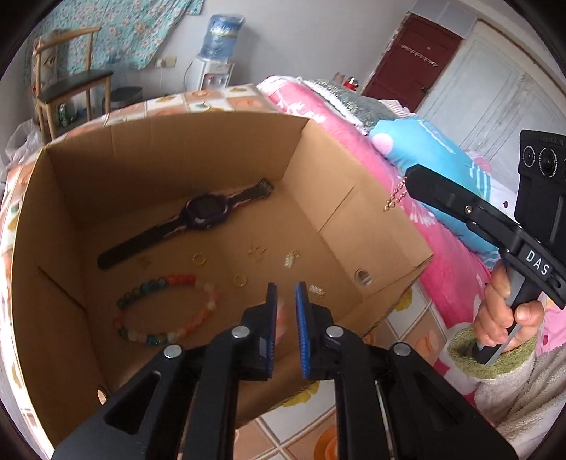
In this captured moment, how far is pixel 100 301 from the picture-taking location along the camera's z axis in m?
0.141

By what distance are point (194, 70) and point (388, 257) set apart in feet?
5.492

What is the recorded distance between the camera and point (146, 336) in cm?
14.3

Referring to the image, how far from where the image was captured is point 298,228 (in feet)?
0.907

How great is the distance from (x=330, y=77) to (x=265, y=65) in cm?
84.5

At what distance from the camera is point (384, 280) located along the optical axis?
0.215m

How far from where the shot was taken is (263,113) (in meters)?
0.197

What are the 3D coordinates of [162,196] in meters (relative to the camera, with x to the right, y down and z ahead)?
(-0.134, -0.046, 0.213)

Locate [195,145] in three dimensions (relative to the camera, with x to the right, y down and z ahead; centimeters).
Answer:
(-8.5, -9.0, 18.7)

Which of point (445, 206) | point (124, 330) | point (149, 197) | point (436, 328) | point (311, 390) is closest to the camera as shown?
point (445, 206)

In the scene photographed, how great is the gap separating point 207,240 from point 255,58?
1.858 metres

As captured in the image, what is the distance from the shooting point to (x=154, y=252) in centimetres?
18.9

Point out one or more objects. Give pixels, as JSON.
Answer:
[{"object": "dark red door", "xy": [421, 60]}]

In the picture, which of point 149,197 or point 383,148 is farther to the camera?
point 383,148

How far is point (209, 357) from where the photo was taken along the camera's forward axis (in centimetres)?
6.1

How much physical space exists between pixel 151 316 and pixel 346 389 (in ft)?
0.571

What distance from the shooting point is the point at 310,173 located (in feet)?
0.838

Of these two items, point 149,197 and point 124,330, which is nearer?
point 124,330
